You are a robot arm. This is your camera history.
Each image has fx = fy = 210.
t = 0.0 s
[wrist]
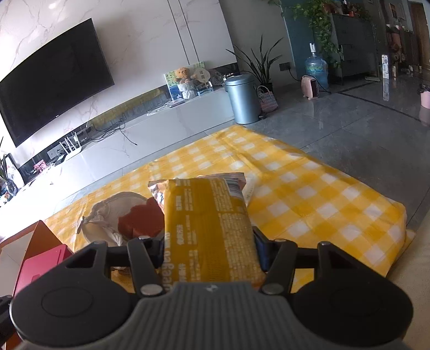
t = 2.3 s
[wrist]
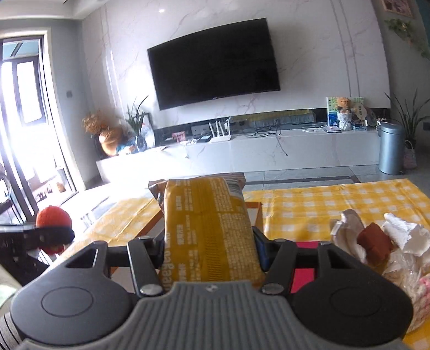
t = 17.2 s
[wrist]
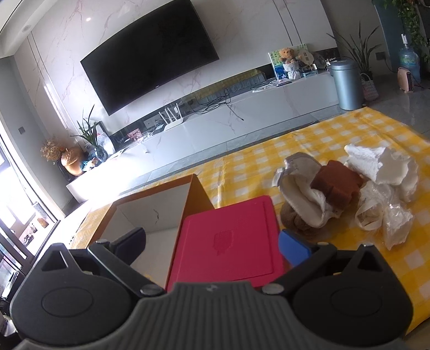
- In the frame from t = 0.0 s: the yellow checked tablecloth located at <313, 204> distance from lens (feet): 1.0
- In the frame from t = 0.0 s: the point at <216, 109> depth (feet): 5.8
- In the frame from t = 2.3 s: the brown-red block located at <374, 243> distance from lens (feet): 0.9
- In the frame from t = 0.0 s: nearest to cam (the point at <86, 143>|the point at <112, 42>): point at <112, 42>
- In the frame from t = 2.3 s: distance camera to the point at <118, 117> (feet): 7.5
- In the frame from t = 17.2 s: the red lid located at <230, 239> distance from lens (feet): 0.7
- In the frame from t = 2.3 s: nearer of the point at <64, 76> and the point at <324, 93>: point at <324, 93>
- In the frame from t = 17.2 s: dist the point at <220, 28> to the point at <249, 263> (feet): 6.2
